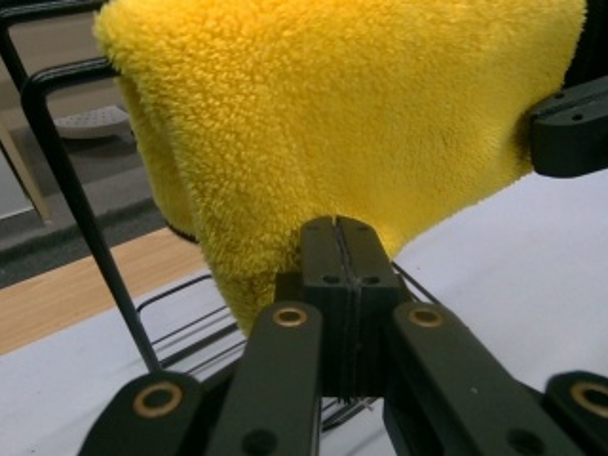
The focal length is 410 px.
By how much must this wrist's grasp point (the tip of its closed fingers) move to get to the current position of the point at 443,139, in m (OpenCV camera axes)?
(0.039, -0.036, 0.021)

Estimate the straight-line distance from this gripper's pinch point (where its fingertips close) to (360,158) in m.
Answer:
0.03

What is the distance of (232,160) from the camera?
104mm

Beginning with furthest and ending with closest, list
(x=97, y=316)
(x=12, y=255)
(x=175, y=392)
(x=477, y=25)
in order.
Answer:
(x=12, y=255) → (x=97, y=316) → (x=477, y=25) → (x=175, y=392)

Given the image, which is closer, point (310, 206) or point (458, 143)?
point (310, 206)

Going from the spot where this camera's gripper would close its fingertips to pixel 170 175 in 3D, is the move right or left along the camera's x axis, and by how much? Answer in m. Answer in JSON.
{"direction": "left", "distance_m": 0.043}

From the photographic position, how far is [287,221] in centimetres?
10.0

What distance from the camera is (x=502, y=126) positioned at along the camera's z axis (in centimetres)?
14.5

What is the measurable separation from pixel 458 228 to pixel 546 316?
0.400 ft

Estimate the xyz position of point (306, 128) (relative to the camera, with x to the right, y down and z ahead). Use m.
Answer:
(0.001, -0.027, 0.113)

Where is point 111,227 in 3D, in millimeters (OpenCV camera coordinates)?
(-623, -3, 1308)

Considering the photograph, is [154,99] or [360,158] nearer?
[154,99]

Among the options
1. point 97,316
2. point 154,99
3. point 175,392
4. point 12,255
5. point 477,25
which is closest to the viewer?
point 175,392

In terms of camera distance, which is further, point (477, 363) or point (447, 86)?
point (447, 86)

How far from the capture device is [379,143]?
0.12 m

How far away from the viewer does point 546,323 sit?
36.0 cm

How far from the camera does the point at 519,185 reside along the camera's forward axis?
0.52 metres

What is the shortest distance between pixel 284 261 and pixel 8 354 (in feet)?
1.06

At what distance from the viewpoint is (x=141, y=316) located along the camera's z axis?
0.35m

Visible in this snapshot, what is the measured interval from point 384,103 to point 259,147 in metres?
0.04

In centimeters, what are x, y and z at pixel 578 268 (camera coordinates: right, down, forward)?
(26.9, 4.0, 41.1)

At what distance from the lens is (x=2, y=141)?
43.41 inches

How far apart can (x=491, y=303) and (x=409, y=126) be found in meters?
0.30

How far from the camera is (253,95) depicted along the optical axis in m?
0.10

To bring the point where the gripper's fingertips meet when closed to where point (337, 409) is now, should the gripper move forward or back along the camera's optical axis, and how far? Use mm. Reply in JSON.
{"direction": "forward", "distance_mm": 182}

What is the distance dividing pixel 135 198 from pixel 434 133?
143.3 cm

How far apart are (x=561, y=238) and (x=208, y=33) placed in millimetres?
459
